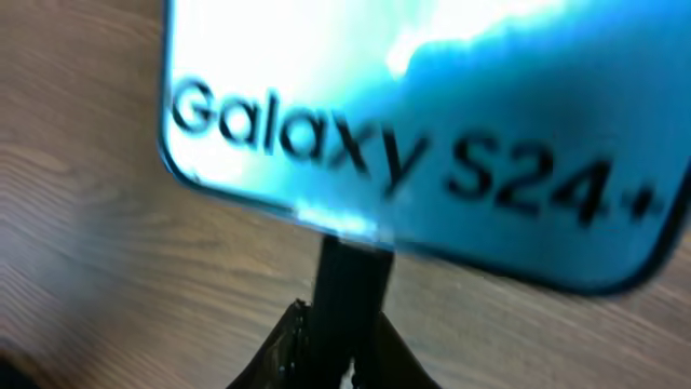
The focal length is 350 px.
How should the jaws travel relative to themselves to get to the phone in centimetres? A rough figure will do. Right: 2 centimeters, then up: 6 centimeters, then back: 3 centimeters
